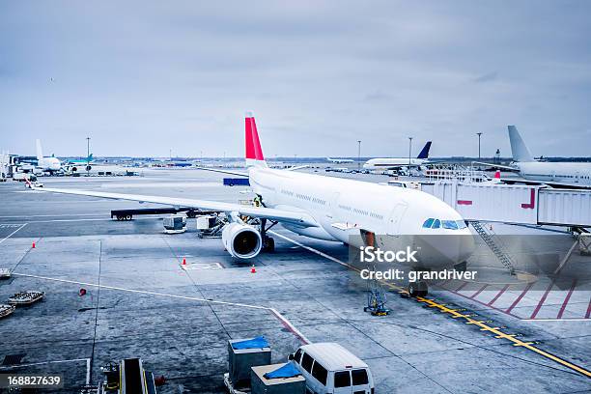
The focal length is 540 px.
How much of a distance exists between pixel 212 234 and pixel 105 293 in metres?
17.8

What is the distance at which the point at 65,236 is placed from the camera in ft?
134

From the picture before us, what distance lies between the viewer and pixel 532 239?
40562 mm

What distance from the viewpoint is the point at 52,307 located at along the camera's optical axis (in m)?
21.6

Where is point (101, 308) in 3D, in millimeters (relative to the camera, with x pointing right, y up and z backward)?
(-7780, -4482, -21500)

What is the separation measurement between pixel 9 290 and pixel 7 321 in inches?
193

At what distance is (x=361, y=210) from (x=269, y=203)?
50.3 feet

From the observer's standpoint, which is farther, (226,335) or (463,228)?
(463,228)

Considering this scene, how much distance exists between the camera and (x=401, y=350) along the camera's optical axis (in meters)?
17.0

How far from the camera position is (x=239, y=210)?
3291cm

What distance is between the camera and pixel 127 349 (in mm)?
16953

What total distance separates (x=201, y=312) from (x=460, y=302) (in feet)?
35.3

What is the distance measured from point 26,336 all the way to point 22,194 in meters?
67.9

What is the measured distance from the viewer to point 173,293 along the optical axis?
24016 mm

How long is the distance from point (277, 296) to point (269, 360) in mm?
8736

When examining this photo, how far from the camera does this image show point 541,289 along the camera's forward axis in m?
25.0

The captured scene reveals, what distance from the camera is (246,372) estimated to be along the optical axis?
46.9 ft

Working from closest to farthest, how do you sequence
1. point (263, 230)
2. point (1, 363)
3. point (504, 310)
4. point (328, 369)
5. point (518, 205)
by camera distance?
point (328, 369) < point (1, 363) < point (504, 310) < point (518, 205) < point (263, 230)

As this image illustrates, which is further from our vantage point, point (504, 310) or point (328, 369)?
point (504, 310)

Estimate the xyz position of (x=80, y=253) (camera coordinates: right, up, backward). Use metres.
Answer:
(-13.50, -3.55, -33.62)

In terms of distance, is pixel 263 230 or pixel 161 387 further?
pixel 263 230

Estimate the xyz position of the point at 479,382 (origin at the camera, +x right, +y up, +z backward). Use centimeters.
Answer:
(505, -510, -1468)

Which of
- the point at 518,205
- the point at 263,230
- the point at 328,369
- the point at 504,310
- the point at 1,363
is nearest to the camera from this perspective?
the point at 328,369
